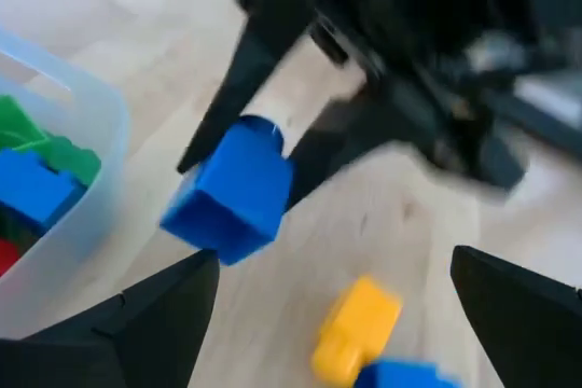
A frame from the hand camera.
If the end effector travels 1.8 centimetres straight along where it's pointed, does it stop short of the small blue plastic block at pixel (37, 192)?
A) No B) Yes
B
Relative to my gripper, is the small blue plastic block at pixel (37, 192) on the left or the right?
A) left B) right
A
